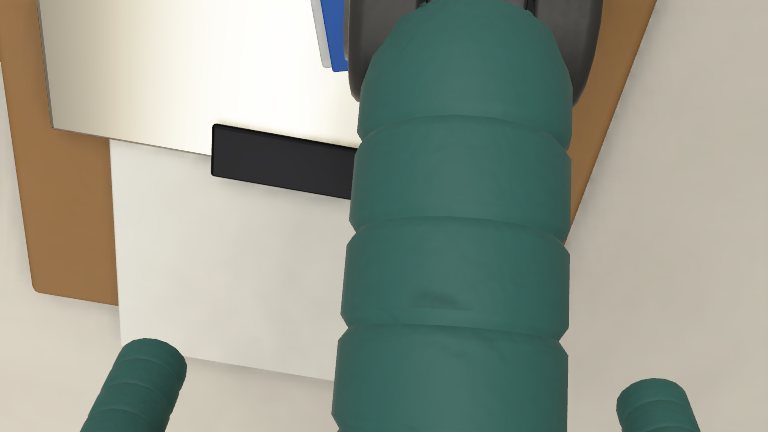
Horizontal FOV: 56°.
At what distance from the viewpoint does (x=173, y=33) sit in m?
0.241

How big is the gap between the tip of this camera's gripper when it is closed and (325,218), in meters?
0.156

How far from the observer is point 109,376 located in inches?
5.40

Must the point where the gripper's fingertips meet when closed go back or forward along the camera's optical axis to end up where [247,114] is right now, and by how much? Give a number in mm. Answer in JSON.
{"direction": "forward", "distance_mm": 125}

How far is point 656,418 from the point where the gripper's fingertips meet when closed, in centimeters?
5.4

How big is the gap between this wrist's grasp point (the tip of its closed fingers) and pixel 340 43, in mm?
121

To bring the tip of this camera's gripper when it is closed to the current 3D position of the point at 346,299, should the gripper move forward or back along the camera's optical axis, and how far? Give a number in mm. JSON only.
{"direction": "back", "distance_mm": 88}

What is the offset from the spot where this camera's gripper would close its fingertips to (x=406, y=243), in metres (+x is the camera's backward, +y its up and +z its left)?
(0.091, 0.007, 0.004)

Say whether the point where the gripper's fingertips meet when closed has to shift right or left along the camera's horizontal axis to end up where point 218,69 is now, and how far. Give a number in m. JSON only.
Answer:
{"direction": "left", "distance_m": 0.061}

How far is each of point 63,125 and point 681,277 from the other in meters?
0.251

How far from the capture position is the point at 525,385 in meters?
0.038

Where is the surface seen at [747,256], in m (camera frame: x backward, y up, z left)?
(-0.296, -0.017, -0.148)

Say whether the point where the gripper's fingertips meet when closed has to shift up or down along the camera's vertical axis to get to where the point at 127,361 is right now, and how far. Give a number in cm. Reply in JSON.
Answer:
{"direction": "down", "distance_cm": 1.9}

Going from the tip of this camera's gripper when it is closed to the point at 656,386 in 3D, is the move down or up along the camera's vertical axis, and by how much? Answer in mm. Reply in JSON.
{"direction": "down", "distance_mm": 24}

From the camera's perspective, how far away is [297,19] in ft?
0.771

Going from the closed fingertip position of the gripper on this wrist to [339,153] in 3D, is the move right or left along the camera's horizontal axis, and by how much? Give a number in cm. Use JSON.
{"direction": "left", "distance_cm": 2.1}

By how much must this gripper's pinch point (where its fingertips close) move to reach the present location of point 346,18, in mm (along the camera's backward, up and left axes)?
(82, 22, 8)

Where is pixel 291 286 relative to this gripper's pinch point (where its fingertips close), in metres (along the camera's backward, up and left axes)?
(-0.173, -0.021, 0.044)

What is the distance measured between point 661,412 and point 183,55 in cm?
18.6

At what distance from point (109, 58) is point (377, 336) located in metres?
0.236
